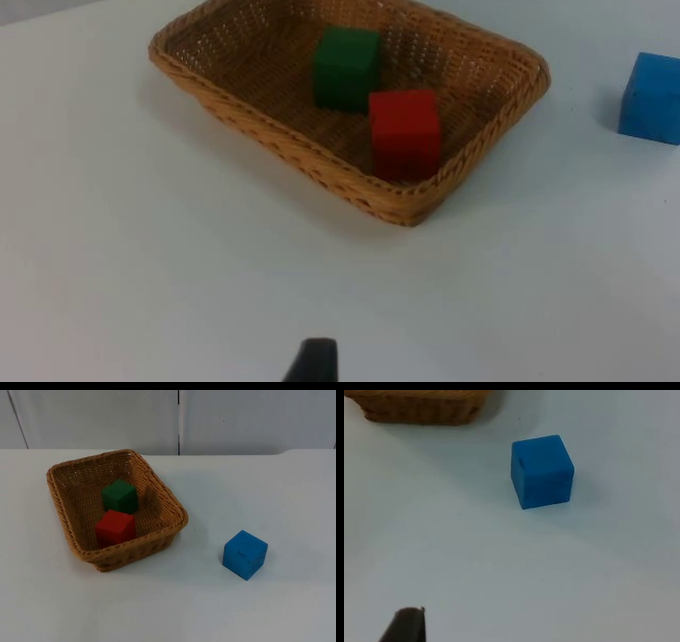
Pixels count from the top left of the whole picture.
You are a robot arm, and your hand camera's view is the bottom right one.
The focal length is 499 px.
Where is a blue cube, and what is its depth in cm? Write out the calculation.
Pixel: (543, 470)
Edge pixels: (536, 437), (548, 505)
Span in the image = √((548 − 536)² + (505 − 437)²) = 69 px
Actual span ≈ 6.9 cm
Depth = focal length × actual span / span in the image = 499 × 6.9 / 69 = 49.9 cm
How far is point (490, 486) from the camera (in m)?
0.53
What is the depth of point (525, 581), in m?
0.45
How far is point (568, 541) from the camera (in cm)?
47.6
